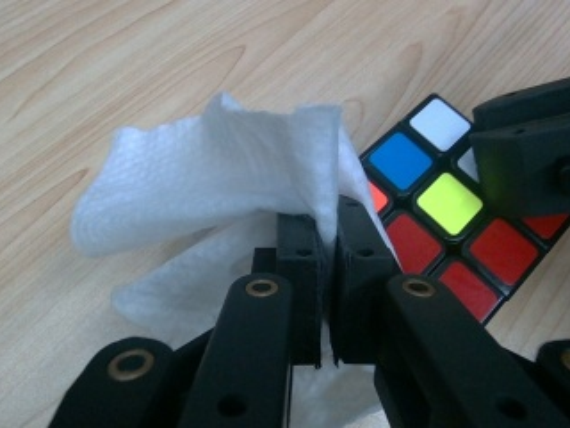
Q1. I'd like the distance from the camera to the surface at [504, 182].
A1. Maybe 102 millimeters.

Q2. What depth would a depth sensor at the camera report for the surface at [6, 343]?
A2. 144 millimeters from the camera.

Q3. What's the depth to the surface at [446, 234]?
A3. The camera is 105 millimeters from the surface at [446, 234].

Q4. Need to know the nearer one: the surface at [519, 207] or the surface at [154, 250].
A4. That's the surface at [519, 207].

